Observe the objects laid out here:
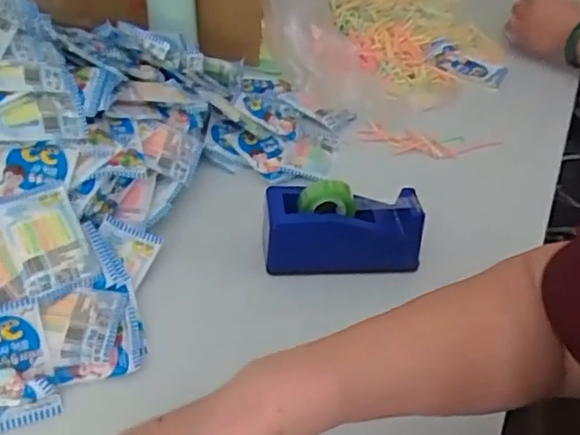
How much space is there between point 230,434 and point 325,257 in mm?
276

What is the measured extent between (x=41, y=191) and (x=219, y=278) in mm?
195

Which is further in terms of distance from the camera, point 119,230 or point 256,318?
point 256,318

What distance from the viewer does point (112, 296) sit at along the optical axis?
51.6cm

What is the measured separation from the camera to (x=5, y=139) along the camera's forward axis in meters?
0.527

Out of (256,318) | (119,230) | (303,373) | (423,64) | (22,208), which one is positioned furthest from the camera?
(423,64)

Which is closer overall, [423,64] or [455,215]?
[455,215]

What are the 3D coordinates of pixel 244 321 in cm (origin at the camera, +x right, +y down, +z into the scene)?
(-4.9, 11.3, 63.8)

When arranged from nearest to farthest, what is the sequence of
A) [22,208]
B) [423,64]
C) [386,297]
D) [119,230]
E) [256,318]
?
[22,208] < [119,230] < [256,318] < [386,297] < [423,64]

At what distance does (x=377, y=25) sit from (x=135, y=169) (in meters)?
0.515

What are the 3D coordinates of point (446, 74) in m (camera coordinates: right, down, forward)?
(0.221, -0.201, 0.889)

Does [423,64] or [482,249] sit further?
[423,64]

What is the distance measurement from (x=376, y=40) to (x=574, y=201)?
369mm

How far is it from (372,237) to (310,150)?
0.206 m

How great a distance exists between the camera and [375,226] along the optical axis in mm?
560

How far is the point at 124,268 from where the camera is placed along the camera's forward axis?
0.548m

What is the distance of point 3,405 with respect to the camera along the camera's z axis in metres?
0.427

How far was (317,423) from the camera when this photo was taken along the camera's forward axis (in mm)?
330

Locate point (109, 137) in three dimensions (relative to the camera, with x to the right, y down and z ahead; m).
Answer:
(-0.180, -0.079, 0.586)

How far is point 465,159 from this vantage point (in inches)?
29.81

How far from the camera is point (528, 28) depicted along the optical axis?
919 millimetres

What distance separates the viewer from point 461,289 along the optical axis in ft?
1.313

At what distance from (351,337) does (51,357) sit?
10.03 inches
